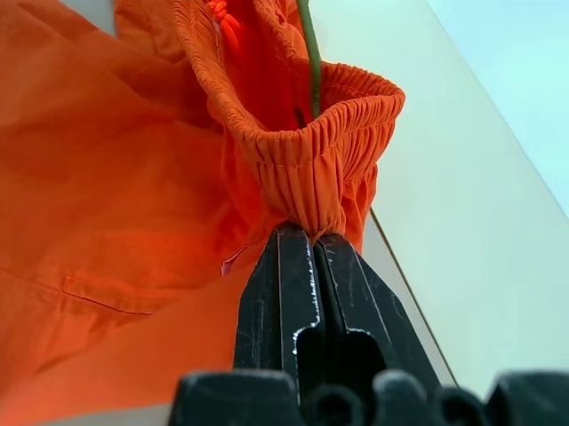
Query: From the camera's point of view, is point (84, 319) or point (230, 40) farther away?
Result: point (84, 319)
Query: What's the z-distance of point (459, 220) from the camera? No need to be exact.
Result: 14 in
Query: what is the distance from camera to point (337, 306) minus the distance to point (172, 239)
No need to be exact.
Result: -6 in
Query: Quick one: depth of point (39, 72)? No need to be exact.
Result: 8 in
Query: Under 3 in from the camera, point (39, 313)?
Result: no
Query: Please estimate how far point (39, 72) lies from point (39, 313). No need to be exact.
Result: 6 in
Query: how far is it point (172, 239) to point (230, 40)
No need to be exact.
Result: 5 in
